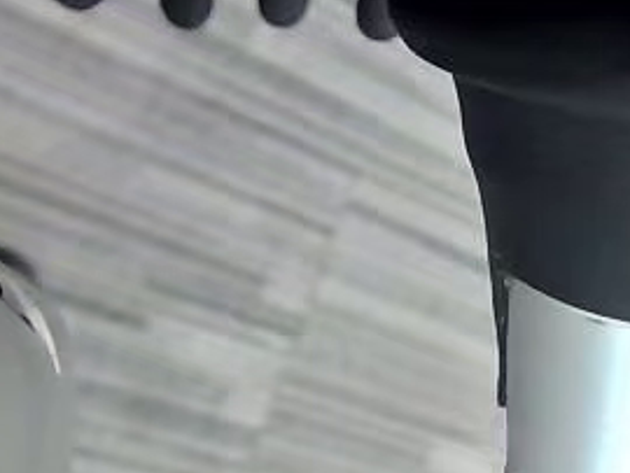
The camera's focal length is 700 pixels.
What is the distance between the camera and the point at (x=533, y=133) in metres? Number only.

0.075

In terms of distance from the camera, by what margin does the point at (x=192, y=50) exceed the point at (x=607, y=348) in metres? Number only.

0.475

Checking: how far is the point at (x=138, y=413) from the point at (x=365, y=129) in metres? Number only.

0.340

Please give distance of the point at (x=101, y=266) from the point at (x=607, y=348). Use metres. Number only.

0.518

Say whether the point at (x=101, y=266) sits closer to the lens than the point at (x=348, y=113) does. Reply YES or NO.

YES

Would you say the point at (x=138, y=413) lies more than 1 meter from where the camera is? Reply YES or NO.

NO

